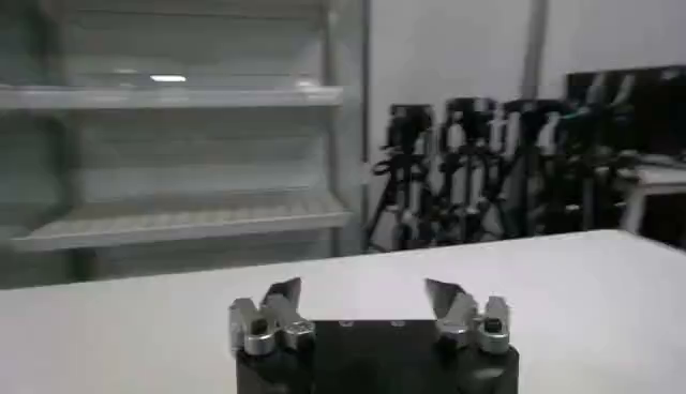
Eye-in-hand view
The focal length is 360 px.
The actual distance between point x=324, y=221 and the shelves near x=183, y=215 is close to 17.3 inches.
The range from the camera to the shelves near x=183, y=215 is 43.1 inches.
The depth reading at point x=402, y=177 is 49.0 inches.
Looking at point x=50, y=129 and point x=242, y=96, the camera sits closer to point x=242, y=96.
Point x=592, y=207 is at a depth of 54.5 inches.
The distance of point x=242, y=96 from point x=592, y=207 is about 53.6 inches.
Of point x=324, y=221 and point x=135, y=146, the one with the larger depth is point x=135, y=146.
